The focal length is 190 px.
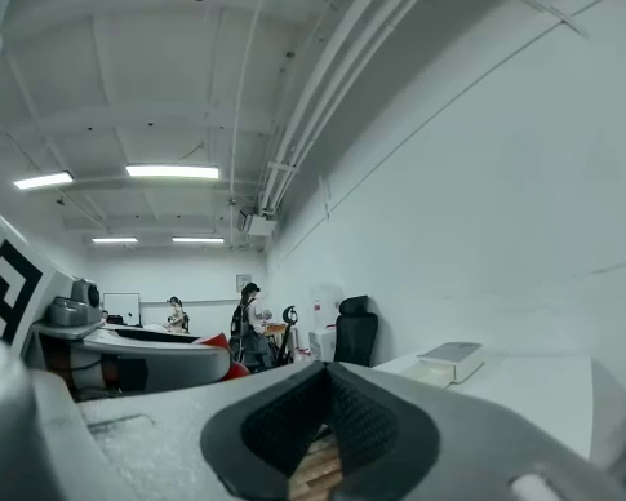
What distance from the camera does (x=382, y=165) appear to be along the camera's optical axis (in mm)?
1403

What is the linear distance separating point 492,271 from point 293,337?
10.427 feet

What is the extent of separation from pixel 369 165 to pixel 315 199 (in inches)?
43.87

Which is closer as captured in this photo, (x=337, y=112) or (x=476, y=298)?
(x=476, y=298)

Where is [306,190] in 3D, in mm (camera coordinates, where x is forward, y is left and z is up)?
(2864, 102, 897)

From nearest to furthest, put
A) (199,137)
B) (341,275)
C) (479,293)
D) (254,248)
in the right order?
(479,293) < (341,275) < (199,137) < (254,248)

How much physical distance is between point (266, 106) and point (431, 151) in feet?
7.414

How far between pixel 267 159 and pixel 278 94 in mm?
886

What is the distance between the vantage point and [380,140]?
1.420 metres

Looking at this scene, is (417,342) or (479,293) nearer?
(479,293)

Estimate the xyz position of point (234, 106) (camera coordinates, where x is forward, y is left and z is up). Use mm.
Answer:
(2153, 1032, 1858)

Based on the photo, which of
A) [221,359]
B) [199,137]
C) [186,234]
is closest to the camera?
[221,359]

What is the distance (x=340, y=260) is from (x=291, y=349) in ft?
7.948

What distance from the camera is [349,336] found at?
149.5 cm

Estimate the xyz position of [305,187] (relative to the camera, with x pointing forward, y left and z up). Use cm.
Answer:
(292.3, 12.4, 95.7)

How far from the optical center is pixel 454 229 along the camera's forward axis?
875mm

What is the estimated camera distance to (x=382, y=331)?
1345mm

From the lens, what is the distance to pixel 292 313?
192.6cm

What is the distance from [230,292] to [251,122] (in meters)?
4.561

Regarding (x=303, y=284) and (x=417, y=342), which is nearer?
(x=417, y=342)

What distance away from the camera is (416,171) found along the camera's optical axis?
1111 mm

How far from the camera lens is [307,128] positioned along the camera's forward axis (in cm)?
169.7

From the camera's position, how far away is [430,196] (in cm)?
101.7
